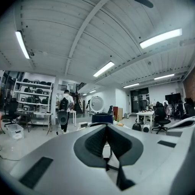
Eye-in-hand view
How far off is the backpack near (64, 108) from whoever took this picture in feet? Round it. 6
How far off is pixel (118, 116) from whoever took this picture in feet? Round it. 12
How far off is pixel (144, 112) from whoever took this picture in feet? Round it. 6
